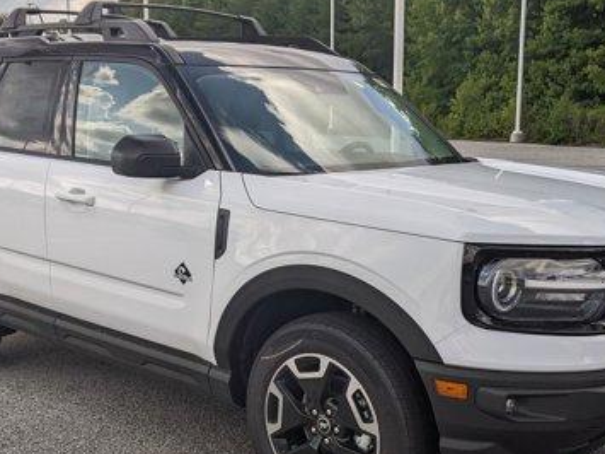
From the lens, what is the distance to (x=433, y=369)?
300 centimetres

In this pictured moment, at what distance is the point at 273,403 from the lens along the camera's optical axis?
347 centimetres

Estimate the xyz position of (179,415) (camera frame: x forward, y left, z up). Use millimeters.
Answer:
(4621, 609, -934)

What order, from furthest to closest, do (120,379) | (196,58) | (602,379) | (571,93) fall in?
(571,93) → (120,379) → (196,58) → (602,379)

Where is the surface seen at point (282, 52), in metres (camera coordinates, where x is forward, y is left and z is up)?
(4.64, 0.10, 0.85)

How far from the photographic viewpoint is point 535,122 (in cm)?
3817

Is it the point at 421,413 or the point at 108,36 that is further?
the point at 108,36

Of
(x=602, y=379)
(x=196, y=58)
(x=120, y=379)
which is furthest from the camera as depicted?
(x=120, y=379)

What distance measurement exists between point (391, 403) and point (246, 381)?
2.70 feet

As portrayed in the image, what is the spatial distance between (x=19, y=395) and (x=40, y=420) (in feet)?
1.45

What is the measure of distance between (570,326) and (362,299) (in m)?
0.68

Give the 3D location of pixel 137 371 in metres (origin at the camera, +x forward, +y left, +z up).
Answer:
(4.12, 0.73, -0.64)

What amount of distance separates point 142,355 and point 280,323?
717 millimetres

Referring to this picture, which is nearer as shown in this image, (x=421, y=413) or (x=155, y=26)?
(x=421, y=413)

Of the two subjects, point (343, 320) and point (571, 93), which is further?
point (571, 93)

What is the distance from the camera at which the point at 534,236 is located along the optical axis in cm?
294

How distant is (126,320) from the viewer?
4.06 m

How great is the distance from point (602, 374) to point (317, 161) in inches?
57.4

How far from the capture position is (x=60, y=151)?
4.49 m

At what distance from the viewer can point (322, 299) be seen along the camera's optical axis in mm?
3492

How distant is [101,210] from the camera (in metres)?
4.11

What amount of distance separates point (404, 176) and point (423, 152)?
75cm

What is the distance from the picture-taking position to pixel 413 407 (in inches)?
122
